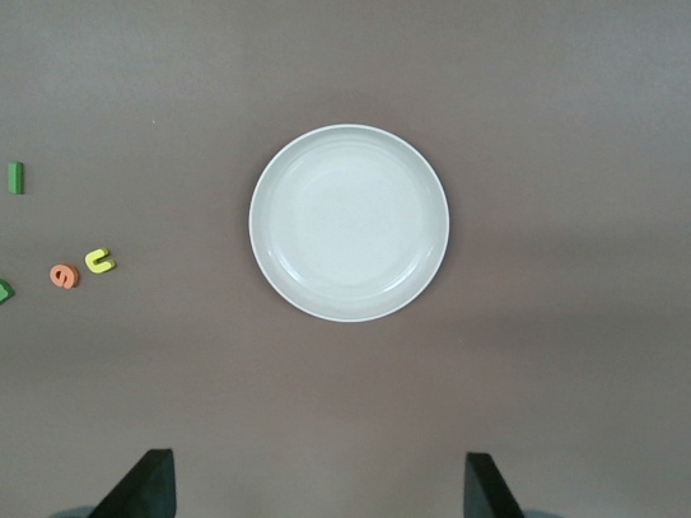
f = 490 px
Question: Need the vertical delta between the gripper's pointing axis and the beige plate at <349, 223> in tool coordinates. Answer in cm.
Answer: up by 8.2 cm

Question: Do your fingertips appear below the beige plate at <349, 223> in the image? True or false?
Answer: true

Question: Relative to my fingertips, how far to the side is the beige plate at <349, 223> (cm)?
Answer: right by 0.6 cm

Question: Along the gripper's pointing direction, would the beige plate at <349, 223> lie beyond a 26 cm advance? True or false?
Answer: true

